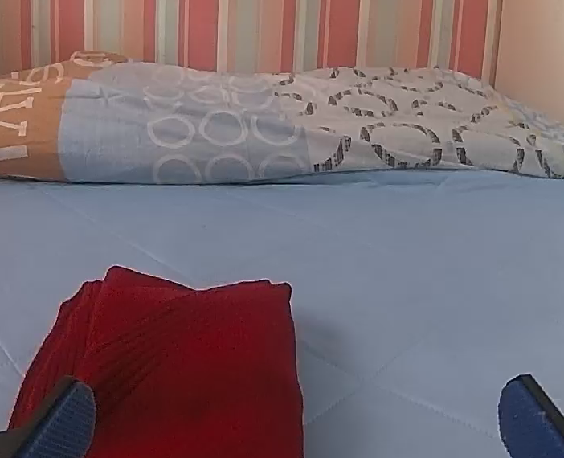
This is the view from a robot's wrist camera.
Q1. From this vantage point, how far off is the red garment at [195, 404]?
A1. 331 millimetres

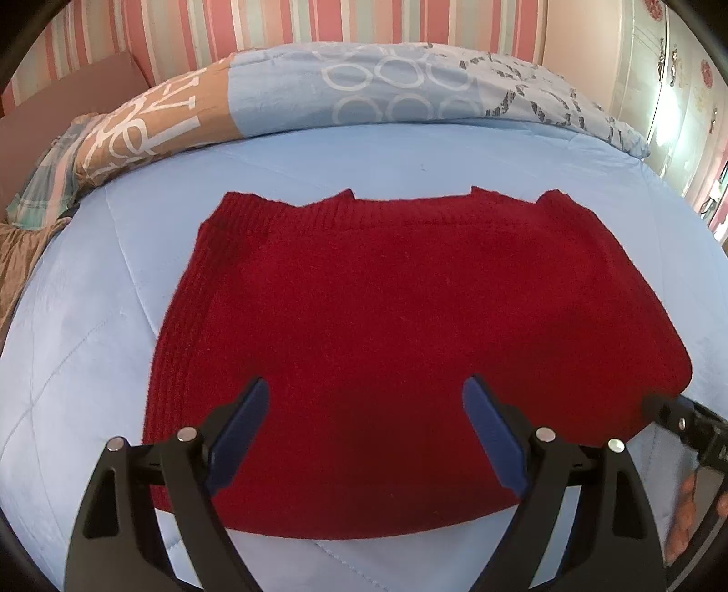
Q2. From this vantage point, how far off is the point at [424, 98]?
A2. 419 millimetres

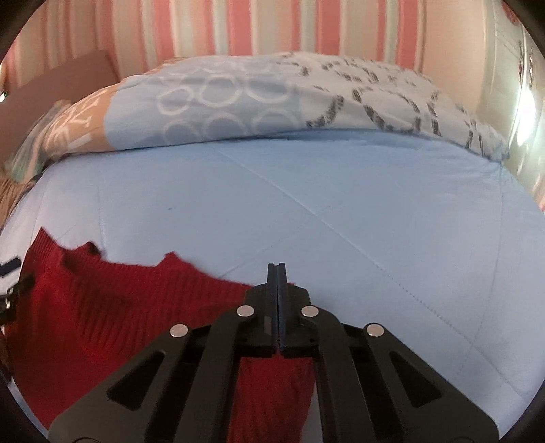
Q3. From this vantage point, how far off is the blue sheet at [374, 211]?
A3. 245 millimetres

